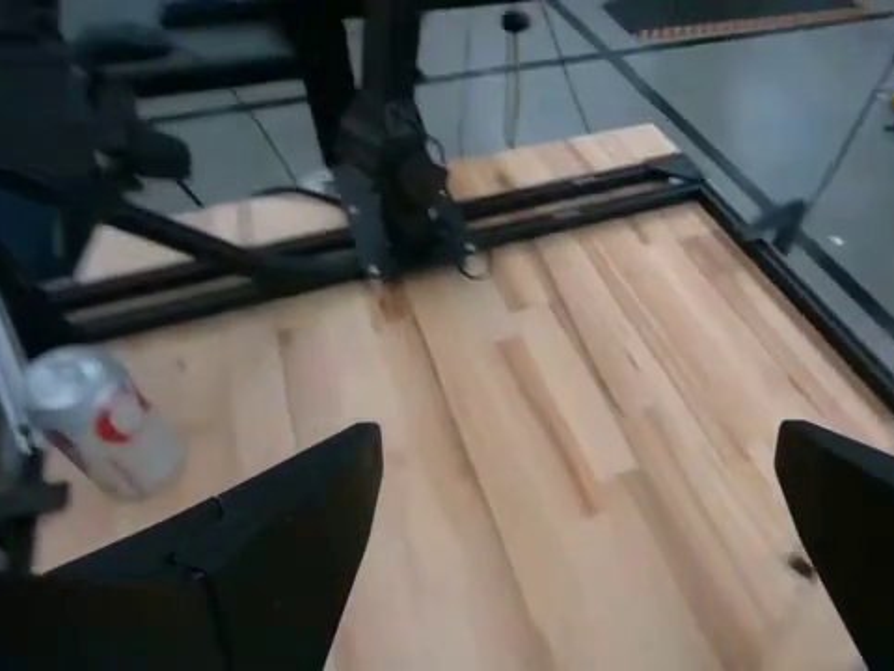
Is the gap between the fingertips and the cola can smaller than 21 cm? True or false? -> false
